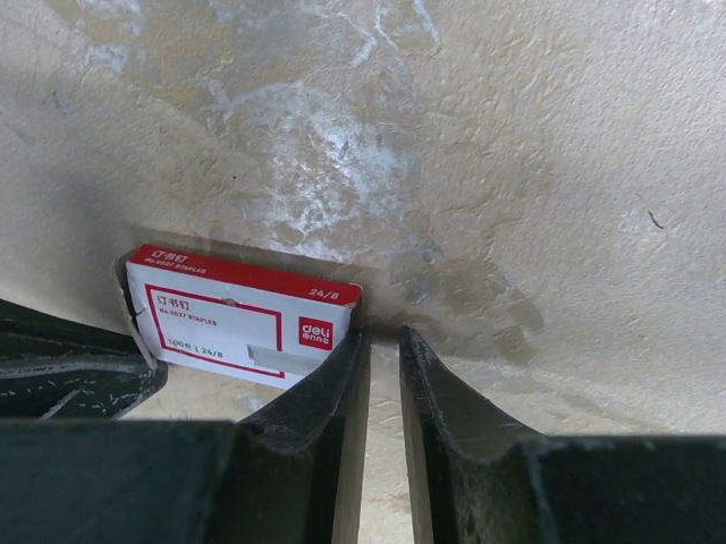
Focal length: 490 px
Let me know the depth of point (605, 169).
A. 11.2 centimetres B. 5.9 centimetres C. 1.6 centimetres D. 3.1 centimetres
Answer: A. 11.2 centimetres
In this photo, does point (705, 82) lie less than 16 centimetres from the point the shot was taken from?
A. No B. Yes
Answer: B. Yes
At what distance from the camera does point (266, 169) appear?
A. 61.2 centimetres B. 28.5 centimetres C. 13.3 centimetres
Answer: C. 13.3 centimetres
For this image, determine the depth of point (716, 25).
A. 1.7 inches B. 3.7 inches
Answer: B. 3.7 inches
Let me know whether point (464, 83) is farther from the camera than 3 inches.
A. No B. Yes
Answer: B. Yes
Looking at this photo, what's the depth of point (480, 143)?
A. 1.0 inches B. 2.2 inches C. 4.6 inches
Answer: C. 4.6 inches
